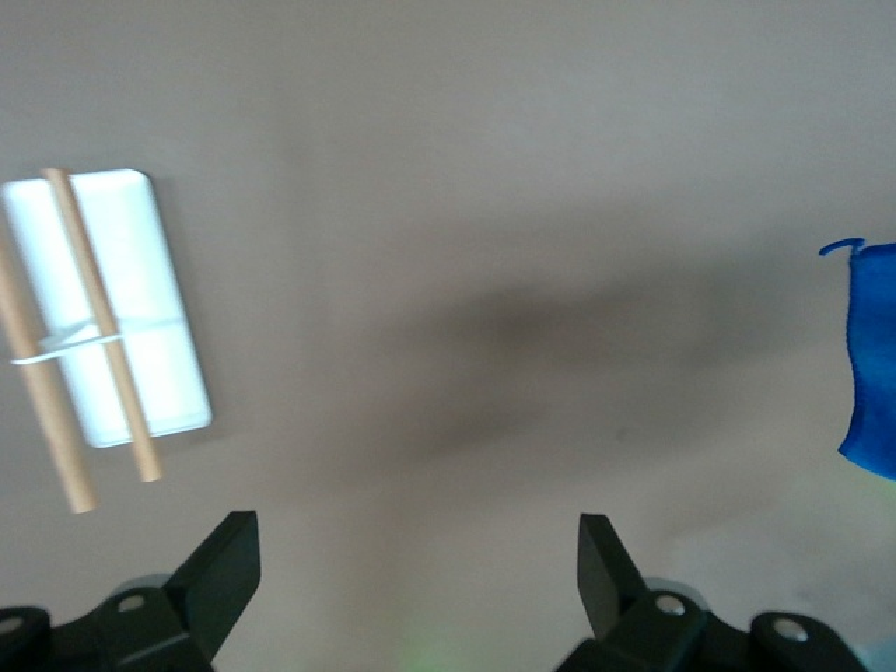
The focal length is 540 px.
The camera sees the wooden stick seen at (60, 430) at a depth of 38.4 cm.
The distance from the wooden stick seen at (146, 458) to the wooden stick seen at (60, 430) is 6.2 cm.
